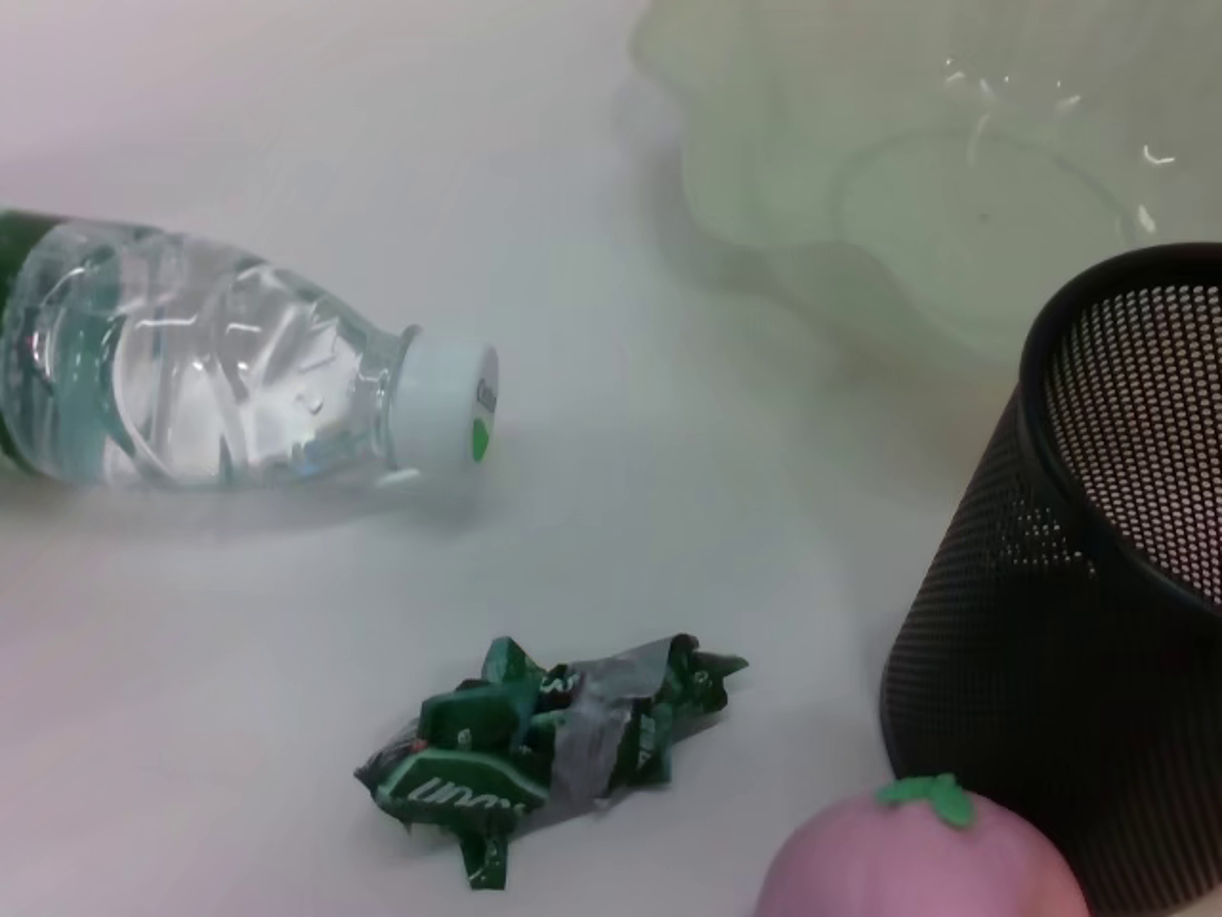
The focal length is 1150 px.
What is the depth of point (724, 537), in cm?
28.0
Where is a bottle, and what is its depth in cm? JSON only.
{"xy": [210, 392], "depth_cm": 24.6}
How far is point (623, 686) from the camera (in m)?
0.227
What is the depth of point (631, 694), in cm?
22.7
